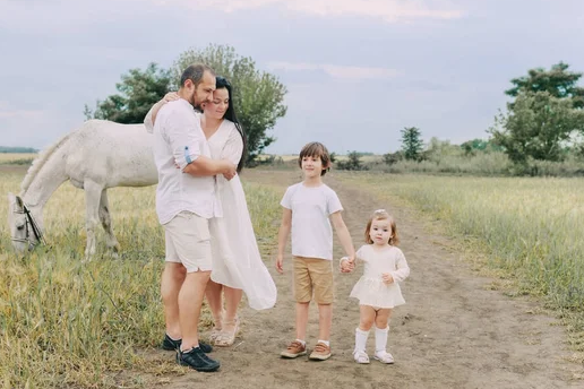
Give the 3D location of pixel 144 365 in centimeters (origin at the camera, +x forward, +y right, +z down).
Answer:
(474, -117, 136)

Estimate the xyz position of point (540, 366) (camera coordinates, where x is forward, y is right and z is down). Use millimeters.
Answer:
(5157, 2105, 1464)

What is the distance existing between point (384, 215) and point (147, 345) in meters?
2.35

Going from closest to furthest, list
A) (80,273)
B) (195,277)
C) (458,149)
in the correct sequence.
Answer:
(195,277)
(80,273)
(458,149)

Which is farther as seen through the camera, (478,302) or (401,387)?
(478,302)

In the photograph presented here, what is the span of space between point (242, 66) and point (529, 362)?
41642 millimetres

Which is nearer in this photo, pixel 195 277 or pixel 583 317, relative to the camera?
pixel 195 277

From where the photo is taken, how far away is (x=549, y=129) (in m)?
36.6

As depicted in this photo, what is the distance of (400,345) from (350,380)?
3.92 ft

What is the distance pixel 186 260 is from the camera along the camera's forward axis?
4524 mm

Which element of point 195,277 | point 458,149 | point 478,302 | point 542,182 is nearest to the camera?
point 195,277

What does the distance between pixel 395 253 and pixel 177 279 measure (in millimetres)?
1816

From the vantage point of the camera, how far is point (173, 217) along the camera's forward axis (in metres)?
4.50

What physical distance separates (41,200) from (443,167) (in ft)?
111

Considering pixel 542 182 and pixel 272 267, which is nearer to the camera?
pixel 272 267

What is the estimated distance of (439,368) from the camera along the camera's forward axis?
5048mm

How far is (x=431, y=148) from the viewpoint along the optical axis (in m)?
49.2

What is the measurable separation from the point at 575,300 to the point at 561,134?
3317 cm

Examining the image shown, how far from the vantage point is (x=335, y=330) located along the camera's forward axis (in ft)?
19.7

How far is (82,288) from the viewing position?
5495mm

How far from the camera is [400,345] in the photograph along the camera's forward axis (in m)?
5.64

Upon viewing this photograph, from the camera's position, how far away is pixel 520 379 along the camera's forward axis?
487cm

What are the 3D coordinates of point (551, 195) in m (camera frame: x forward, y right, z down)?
(18.06, 7.72, 0.02)
